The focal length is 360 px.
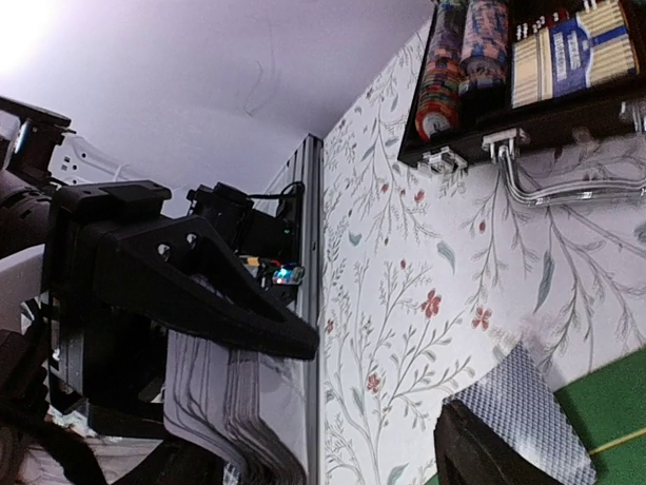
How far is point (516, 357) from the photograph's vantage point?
16.5cm

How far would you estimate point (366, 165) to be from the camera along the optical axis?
39.9 centimetres

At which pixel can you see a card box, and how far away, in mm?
[571,45], 161 mm

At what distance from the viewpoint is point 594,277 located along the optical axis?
0.474ft

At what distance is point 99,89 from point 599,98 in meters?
0.70

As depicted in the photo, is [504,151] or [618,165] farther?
[504,151]

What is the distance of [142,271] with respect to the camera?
100 mm

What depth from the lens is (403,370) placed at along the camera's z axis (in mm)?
241

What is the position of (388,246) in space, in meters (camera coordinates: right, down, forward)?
(0.057, 0.003, 0.310)

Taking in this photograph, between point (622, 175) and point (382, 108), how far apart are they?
31.4cm

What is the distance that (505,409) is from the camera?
15.6cm

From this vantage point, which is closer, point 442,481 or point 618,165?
point 442,481

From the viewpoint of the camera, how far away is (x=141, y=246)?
0.345 ft

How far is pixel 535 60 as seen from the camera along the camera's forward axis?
0.615ft

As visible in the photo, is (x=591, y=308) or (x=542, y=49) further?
(x=542, y=49)

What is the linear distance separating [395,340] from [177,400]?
20.3cm

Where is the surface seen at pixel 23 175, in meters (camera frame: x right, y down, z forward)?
(-0.365, -0.080, 0.327)

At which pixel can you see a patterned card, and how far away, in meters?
(524,410), 0.146 meters

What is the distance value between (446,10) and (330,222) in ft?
0.88
